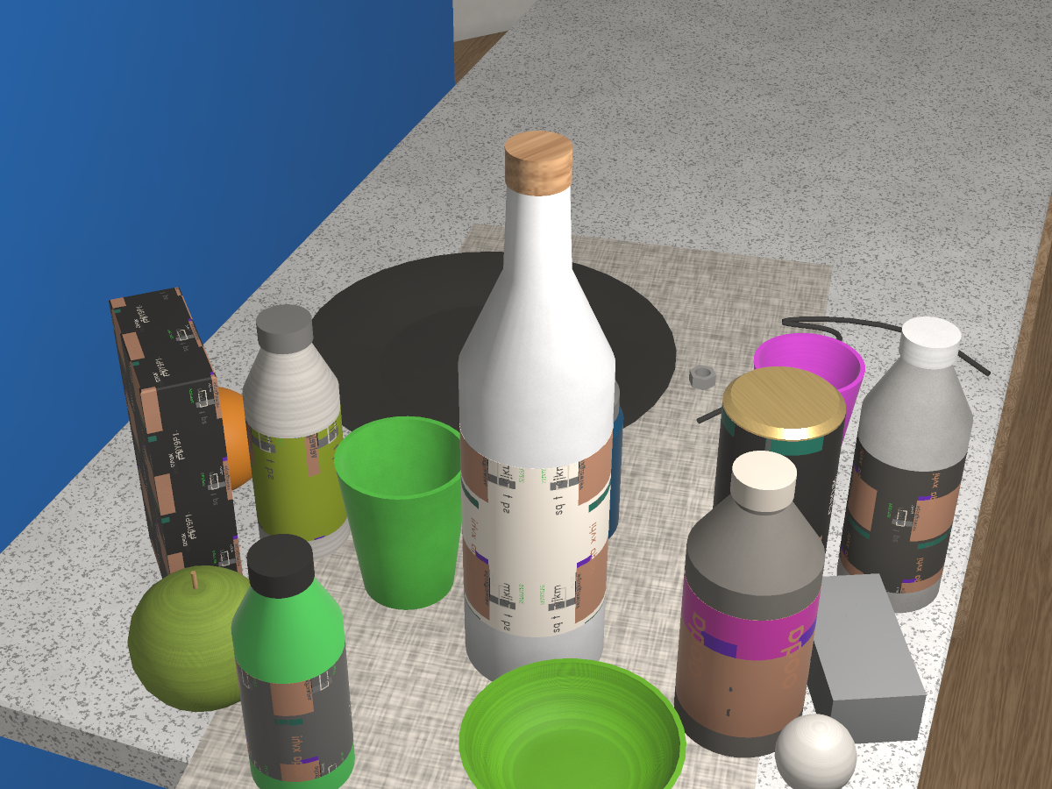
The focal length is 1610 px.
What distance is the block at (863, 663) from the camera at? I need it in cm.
82.7 cm
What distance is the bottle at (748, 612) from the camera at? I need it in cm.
76.0 cm
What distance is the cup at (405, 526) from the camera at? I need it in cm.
85.9 cm
